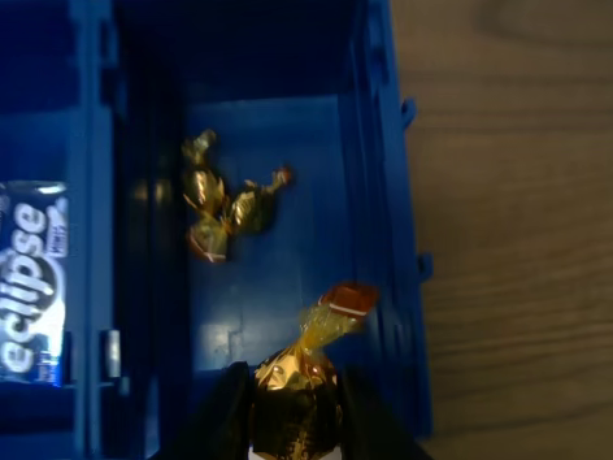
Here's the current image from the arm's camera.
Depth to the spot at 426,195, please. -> 22.2 cm
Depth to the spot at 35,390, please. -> 19.2 cm
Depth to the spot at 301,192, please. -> 21.5 cm
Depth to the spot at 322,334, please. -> 8.7 cm
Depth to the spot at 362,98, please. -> 16.0 cm
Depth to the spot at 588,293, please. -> 21.6 cm
